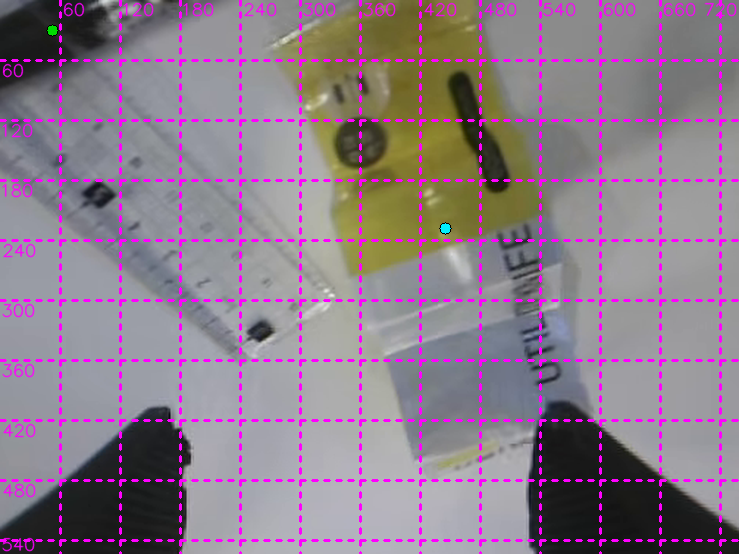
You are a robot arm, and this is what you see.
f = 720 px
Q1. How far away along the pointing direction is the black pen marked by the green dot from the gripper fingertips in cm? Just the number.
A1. 3.8

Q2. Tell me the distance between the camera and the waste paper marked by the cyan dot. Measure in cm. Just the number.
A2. 13.6

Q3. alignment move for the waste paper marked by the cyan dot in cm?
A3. 1.8 right, 2.5 up

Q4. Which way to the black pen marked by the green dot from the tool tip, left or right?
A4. left

